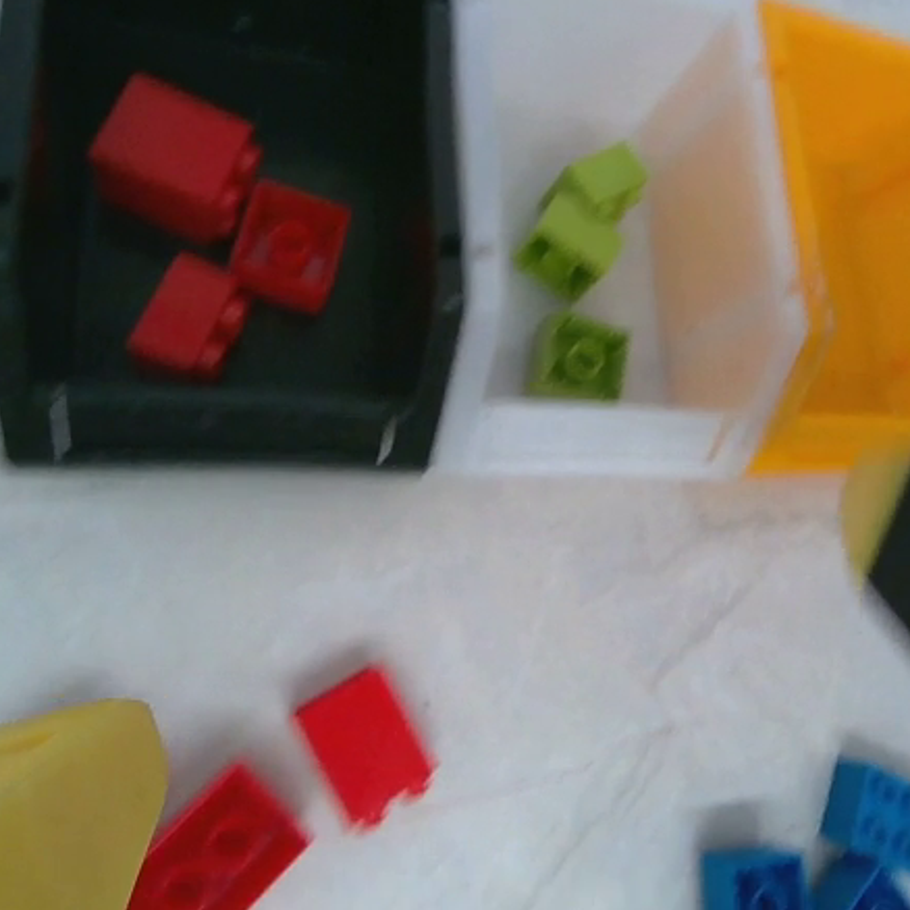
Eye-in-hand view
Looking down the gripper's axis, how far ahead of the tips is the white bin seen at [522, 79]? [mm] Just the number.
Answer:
284
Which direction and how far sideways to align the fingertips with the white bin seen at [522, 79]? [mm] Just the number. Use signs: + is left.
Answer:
+11
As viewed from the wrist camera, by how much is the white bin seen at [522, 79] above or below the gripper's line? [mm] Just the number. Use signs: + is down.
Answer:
-57
